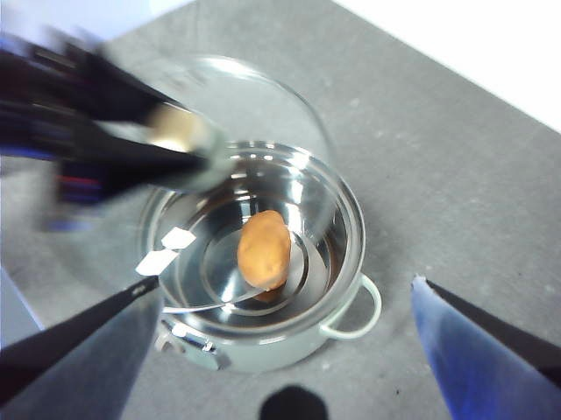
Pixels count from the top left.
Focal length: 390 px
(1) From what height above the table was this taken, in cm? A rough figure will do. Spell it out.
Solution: fifty centimetres
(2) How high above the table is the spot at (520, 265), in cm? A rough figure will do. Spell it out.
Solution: zero centimetres
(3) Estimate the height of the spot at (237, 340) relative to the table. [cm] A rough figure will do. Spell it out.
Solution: thirteen centimetres
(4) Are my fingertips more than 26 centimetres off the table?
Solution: yes
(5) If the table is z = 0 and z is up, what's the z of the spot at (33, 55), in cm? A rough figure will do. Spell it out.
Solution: thirty-five centimetres
